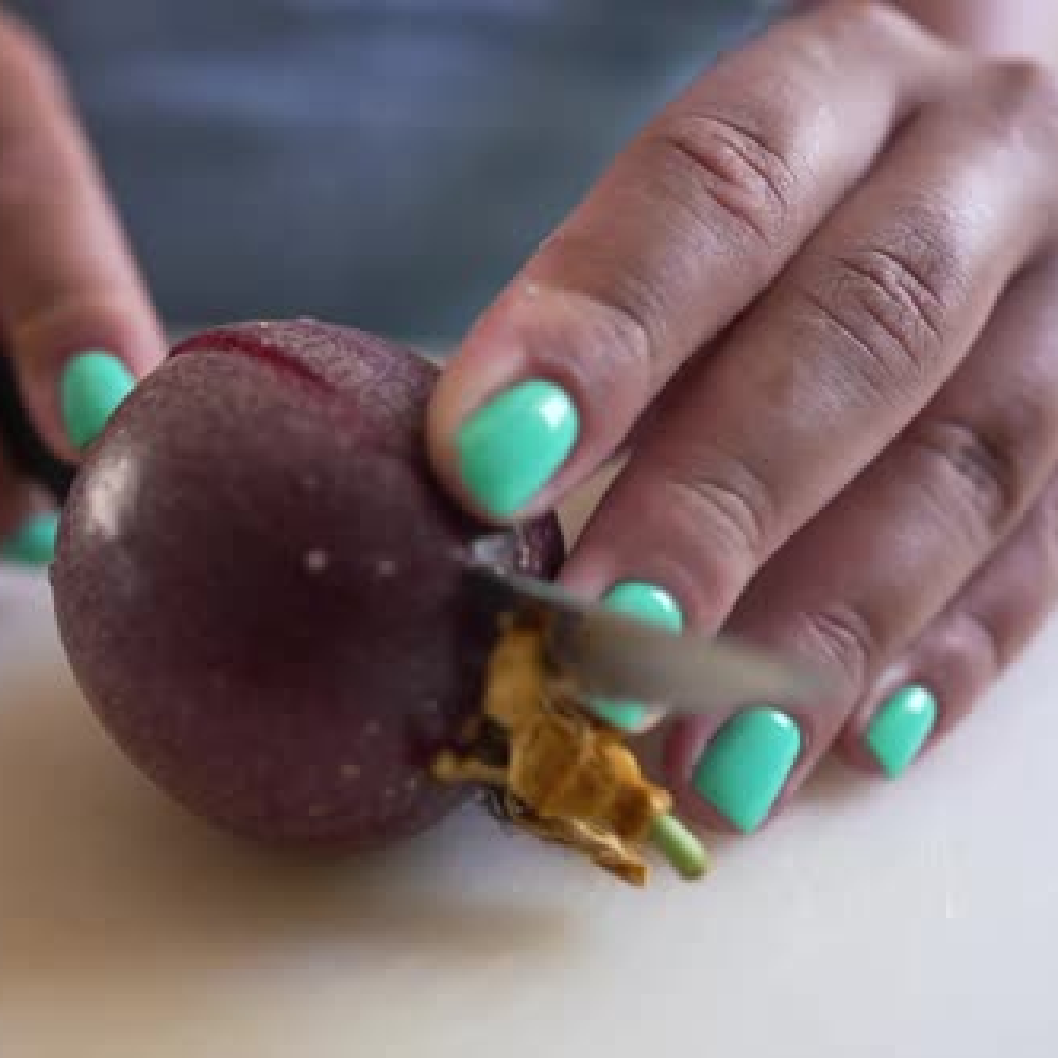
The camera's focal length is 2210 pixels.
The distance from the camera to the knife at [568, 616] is 23.5 centimetres.
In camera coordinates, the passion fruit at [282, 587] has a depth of 23.5 centimetres.
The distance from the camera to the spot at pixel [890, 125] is 28.8 centimetres.
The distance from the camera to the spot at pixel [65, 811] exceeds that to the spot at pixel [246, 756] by 3.9 centimetres.
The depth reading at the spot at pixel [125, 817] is 27.8 centimetres.
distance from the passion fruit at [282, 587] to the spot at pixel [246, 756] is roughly 2.0 centimetres
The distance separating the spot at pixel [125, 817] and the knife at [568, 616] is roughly 7.3 centimetres.
